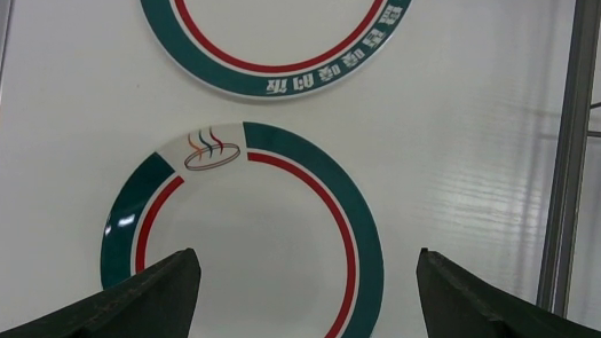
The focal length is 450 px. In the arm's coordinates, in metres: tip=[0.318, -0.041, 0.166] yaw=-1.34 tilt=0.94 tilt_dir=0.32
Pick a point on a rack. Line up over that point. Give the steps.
Rack: pixel (570, 136)
Where the gripper would land: (346, 246)
Offset right in the picture ≈ 0.112 m
Offset up in the picture ≈ 0.052 m
Picture right, in the arm's axes = (cos(yaw), sin(yaw)) = (cos(-1.34), sin(-1.34)) = (0.229, -0.973)
Picture up, in the arm's axes = (-sin(yaw), cos(yaw)) = (0.973, 0.229)
Move = offset right × picture right + offset up × picture up = 0.112 × (0.229, -0.973) + 0.052 × (0.973, 0.229) = (0.076, -0.097) m
Goal = tip + move = (0.318, -0.041) + (0.076, -0.097) = (0.394, -0.138) m
Distance to move = √(0.076² + (-0.097)²) = 0.123 m
Already lined up (within 0.02 m)? 0.123 ≥ 0.02, so no
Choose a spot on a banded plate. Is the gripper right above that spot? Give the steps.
Banded plate: pixel (242, 274)
Where the gripper would land: (346, 246)
Offset right in the picture ≈ -0.075 m
Offset up in the picture ≈ -0.019 m
Picture right, in the arm's axes = (cos(yaw), sin(yaw)) = (cos(-1.34), sin(-1.34)) = (0.229, -0.973)
Picture up, in the arm's axes = (-sin(yaw), cos(yaw)) = (0.973, 0.229)
Move = offset right × picture right + offset up × picture up = -0.075 × (0.229, -0.973) + (-0.019) × (0.973, 0.229) = (-0.036, 0.069) m
Goal = tip + move = (0.318, -0.041) + (-0.036, 0.069) = (0.282, 0.028) m
Distance to move = √((-0.036)² + 0.069²) = 0.078 m
Lined up (within 0.02 m)? 0.078 ≥ 0.02, so no
